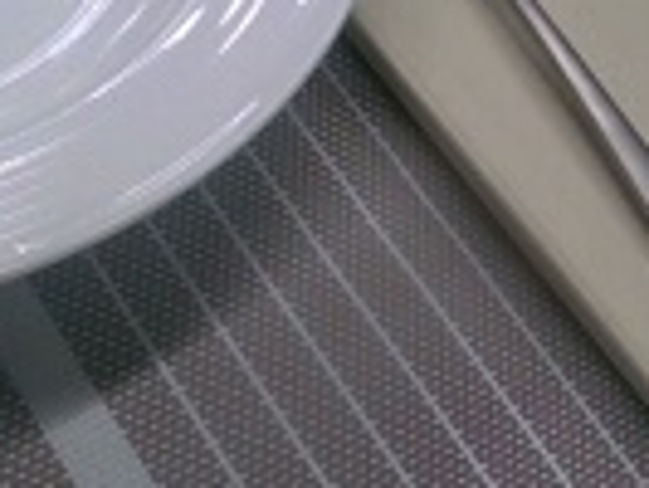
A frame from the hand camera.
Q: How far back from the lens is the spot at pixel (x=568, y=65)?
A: 22.8 centimeters
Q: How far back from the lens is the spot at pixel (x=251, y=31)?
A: 19.2 centimeters
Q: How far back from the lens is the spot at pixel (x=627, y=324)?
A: 20.6 centimeters
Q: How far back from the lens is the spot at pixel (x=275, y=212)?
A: 21.0 centimeters
